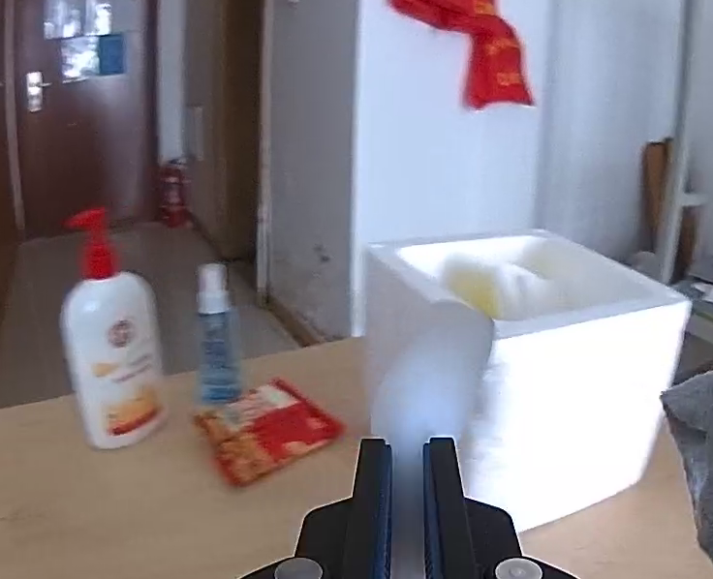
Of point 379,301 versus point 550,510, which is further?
point 379,301

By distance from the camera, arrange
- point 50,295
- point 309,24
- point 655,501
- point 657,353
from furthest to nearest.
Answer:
1. point 50,295
2. point 309,24
3. point 655,501
4. point 657,353

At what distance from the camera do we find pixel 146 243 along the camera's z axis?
3528 mm

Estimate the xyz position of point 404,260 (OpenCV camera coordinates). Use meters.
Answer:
(0.034, -0.020, 0.421)

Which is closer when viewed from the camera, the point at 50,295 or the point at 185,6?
the point at 50,295

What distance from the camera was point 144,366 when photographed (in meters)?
0.466

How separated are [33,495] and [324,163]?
1603 mm

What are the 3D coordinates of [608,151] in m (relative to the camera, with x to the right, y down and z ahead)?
(0.991, -0.554, 2.170)

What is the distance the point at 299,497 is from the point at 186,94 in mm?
3699

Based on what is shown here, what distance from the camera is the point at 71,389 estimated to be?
6.361 feet

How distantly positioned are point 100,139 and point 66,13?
0.906m

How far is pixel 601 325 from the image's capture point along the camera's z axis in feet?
1.080

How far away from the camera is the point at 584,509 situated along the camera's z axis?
0.397m

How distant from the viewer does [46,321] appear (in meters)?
2.471

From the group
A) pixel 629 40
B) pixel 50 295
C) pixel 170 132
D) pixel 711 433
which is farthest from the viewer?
pixel 170 132

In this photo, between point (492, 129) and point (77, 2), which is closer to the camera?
point (492, 129)

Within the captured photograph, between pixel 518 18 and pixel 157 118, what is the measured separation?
2777 millimetres

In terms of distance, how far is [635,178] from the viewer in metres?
2.297

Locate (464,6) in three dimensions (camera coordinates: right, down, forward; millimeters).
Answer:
(294, -807, 1541)

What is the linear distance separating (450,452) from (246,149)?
3.019 m

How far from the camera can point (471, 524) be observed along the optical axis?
90 mm

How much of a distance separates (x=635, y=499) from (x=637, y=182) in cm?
223.5

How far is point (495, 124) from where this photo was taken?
1879 mm
